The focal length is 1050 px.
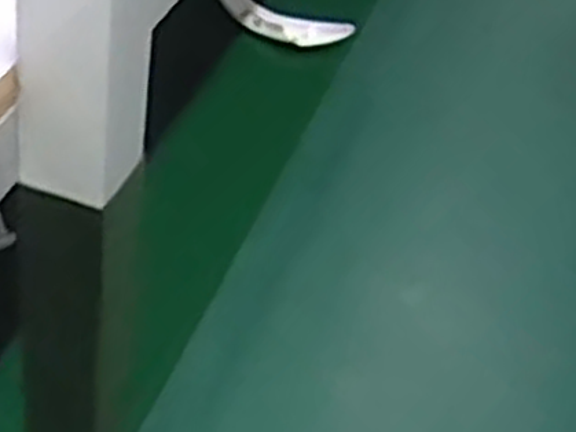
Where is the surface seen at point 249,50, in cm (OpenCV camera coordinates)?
(-4.8, -20.6, 129.9)

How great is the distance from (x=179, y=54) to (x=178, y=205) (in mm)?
186

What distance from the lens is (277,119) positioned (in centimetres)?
129.2

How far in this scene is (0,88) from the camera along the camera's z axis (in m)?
0.400

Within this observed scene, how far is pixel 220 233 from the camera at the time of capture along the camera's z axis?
130.2 centimetres

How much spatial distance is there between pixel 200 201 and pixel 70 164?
2.859 ft

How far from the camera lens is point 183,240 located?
129.8 cm

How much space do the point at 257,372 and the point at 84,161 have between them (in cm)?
64.9

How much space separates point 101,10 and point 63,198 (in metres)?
0.102

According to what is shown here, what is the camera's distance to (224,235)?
1.300 metres

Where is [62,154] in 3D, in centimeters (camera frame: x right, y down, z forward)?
(-9.2, -2.5, 42.2)

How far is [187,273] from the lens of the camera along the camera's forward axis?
1302 mm

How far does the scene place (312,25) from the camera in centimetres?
131.8

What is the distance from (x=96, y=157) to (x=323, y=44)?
0.920 meters

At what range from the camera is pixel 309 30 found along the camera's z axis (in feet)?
4.316

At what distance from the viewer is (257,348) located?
1.044 metres

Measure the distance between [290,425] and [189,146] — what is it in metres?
0.391

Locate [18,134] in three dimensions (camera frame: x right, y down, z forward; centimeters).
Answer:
(-11.2, -3.4, 42.8)
